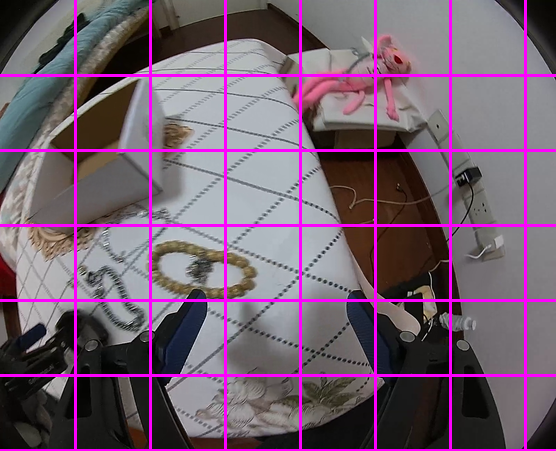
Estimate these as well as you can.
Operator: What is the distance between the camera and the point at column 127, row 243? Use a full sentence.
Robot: The camera sees the point at column 127, row 243 at a depth of 17.7 cm.
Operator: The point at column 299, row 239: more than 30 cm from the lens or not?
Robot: no
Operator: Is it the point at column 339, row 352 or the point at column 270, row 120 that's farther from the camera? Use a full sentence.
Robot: Of the point at column 339, row 352 and the point at column 270, row 120, the more distant from the viewpoint is the point at column 270, row 120.
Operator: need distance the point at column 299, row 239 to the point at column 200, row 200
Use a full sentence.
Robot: Going straight from the point at column 299, row 239 to the point at column 200, row 200 covers 9.6 cm.
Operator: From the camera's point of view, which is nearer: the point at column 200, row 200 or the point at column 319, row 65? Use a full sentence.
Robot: Looking at the point at column 200, row 200 and the point at column 319, row 65, what sits nearer the lens is the point at column 200, row 200.
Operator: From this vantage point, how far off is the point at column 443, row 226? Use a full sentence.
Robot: The camera depth at the point at column 443, row 226 is 54.2 cm.
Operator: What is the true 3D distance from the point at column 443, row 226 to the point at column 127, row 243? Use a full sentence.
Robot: The point at column 127, row 243 lies at a distance from the point at column 443, row 226 of about 78.1 cm.
